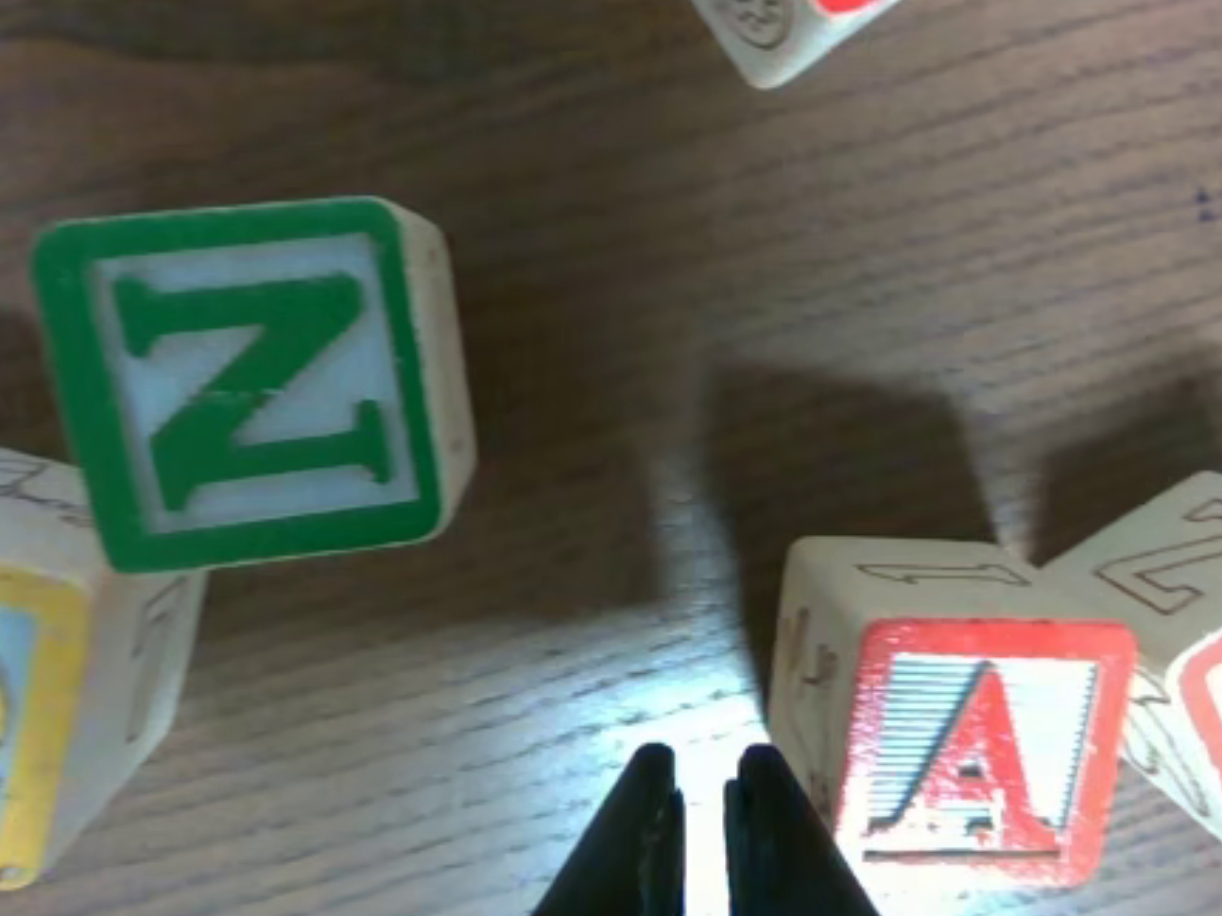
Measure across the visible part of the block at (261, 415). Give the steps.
Physical span ≈ 2.9 cm
Opposite edges: (237, 208), (278, 557)
Span in pixels = √((278 − 237)² + (557 − 208)²) = 351 px
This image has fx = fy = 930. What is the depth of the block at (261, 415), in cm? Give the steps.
Distance = focal length × physical span ÷ span in pixels = 930 × 2.9 ÷ 351 = 7.7 cm
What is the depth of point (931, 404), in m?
0.12
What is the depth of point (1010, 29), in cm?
10.9
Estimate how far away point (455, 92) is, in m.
0.10
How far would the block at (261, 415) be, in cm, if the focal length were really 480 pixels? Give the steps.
Distance = focal length × physical span ÷ span in pixels = 480 × 2.9 ÷ 351 = 4.0 cm
